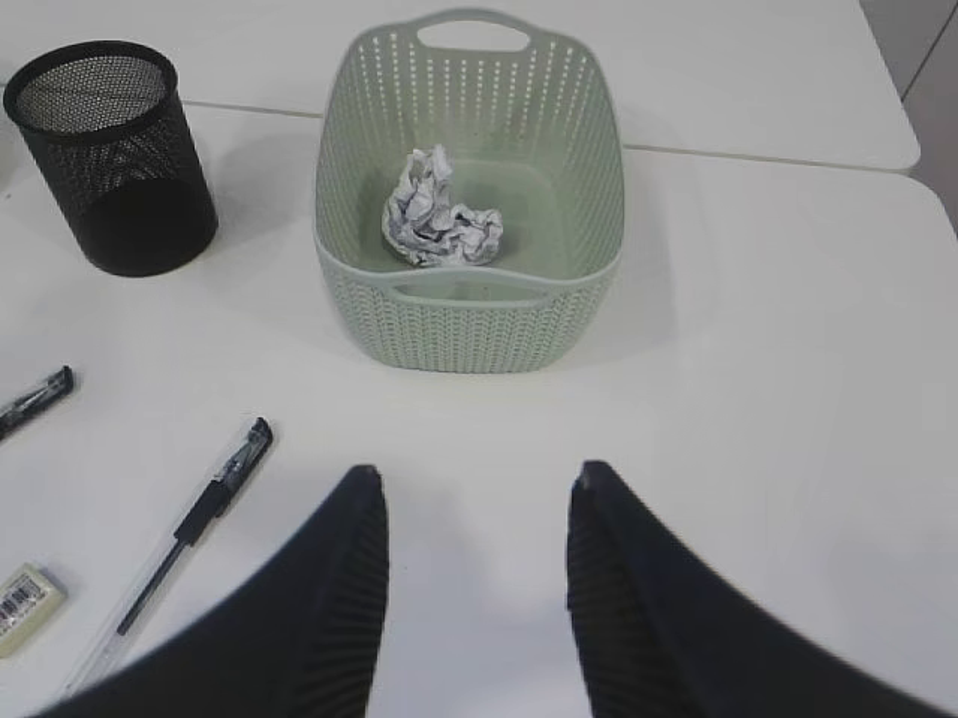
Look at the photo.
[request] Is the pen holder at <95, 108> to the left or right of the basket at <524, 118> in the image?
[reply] Left.
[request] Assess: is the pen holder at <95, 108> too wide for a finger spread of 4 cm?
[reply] Yes.
